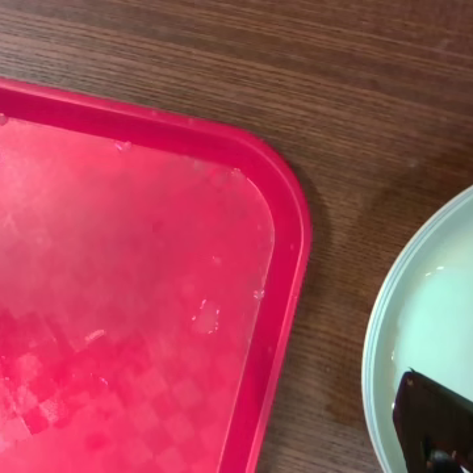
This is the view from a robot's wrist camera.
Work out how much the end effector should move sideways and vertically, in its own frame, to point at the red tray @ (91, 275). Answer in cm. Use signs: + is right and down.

[-4.9, 3.2]

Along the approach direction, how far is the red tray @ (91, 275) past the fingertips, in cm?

10.7

